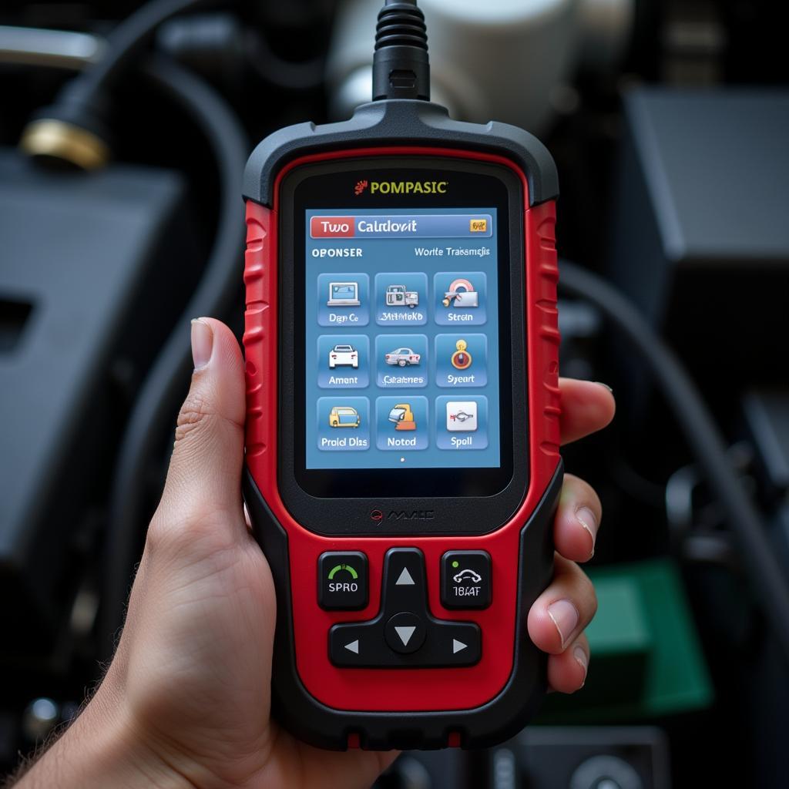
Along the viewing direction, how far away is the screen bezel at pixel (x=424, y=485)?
44.2 centimeters

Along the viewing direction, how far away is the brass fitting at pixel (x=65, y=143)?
56.1 centimeters

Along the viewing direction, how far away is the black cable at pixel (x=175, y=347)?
53.0 centimeters

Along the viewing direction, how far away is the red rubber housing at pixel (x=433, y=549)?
43.6 centimeters

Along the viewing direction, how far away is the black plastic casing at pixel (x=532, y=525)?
43.6 centimeters

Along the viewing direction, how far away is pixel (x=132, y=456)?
51.7 centimeters

